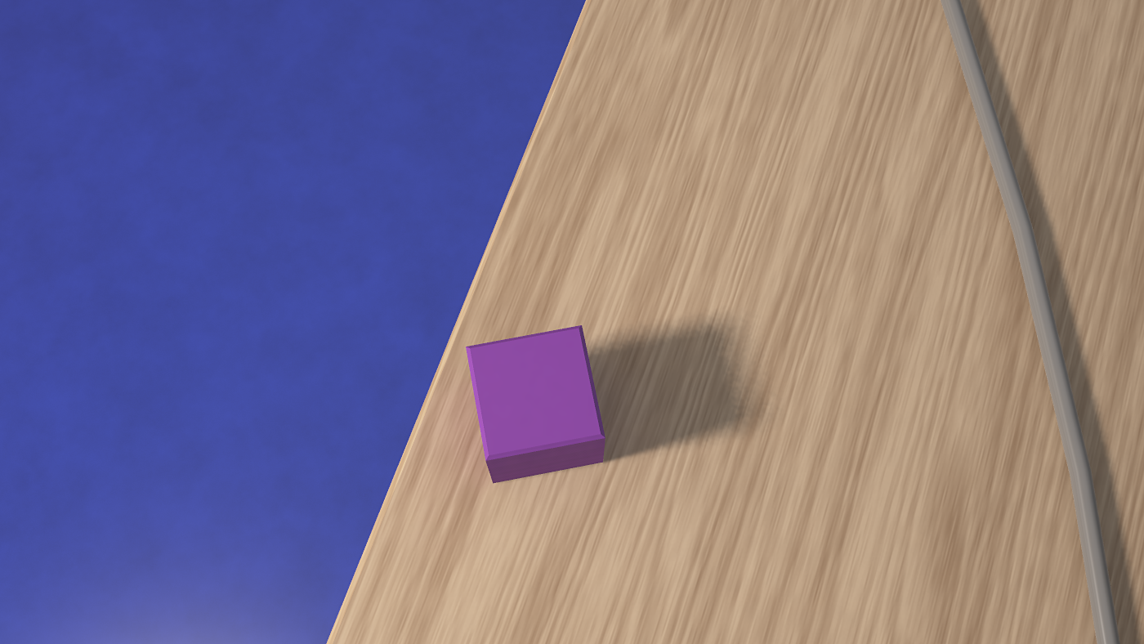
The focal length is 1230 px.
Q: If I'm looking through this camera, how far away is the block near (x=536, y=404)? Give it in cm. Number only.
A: 30.9
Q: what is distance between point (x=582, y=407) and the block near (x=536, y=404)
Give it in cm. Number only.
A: 1.2
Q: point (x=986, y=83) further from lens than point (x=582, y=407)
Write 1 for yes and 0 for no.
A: 1
